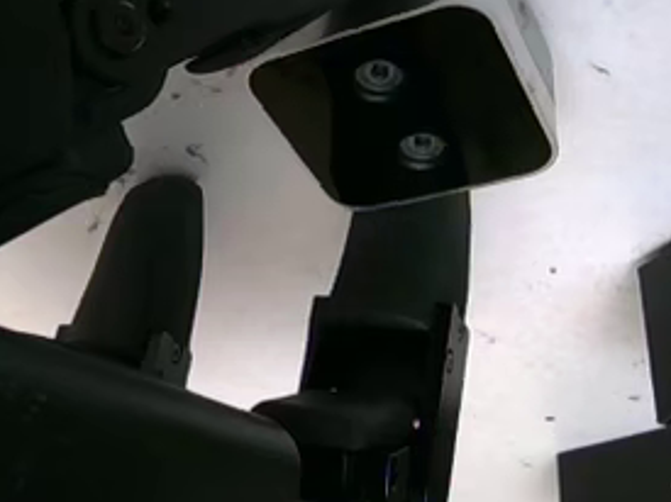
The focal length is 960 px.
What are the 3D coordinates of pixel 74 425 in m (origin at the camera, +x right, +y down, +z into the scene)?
(-0.019, 0.013, 0.069)

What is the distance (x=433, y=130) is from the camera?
15.7 centimetres

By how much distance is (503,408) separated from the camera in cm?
27.8

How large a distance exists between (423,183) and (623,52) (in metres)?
0.04

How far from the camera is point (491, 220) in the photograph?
0.677 ft

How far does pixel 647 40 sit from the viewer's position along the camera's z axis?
0.16m

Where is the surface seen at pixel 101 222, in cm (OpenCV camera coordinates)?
(-5.5, -0.6, 22.0)

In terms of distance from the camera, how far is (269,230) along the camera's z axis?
0.709ft

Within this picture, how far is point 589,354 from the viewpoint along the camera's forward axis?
24.9 centimetres

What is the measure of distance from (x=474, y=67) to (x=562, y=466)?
0.18 m

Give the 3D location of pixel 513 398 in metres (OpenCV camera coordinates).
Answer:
(0.048, 0.040, 0.273)

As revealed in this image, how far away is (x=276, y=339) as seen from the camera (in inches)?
10.05

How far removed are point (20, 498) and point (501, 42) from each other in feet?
0.33

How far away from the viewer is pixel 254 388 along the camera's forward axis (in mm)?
276

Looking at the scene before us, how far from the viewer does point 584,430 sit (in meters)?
0.28

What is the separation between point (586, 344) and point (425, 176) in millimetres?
100
